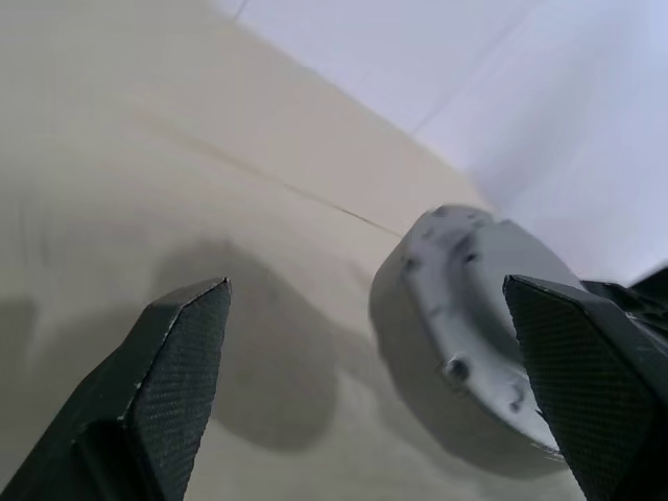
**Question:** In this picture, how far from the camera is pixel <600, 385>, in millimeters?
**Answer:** That's 68 millimeters.

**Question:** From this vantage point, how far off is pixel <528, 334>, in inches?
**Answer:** Roughly 3.7 inches from the viewpoint.

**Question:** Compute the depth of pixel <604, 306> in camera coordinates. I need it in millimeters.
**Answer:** Its depth is about 76 millimeters.

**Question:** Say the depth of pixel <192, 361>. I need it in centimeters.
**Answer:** Its depth is about 7.7 centimeters.

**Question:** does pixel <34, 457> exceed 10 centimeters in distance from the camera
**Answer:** no

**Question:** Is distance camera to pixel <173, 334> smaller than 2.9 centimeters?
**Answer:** no

